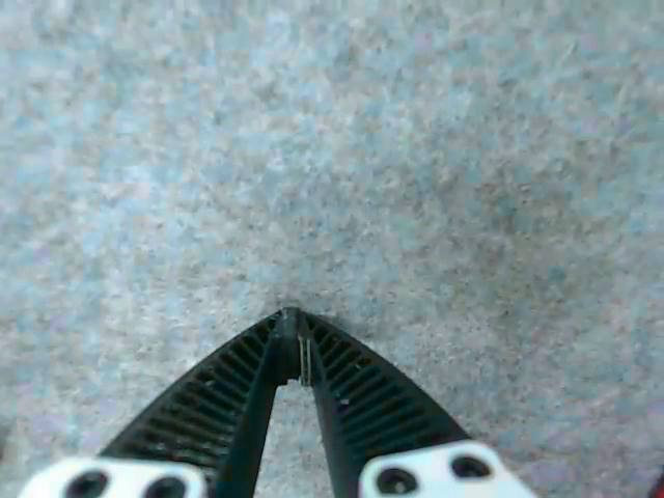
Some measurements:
Q: What depth does the camera see pixel (387, 93) at?
A: 9.7 cm
Q: Between pixel (202, 252) and pixel (377, 452), which is nearer the lens?
A: pixel (377, 452)
Q: Tell me if pixel (52, 307) is beyond 30 cm from the camera.
A: no
Q: Tell me how far into the scene pixel (351, 102) sits, measured from the camera.
A: 9.7 cm
Q: Give me the depth of pixel (233, 344).
A: 10.6 cm
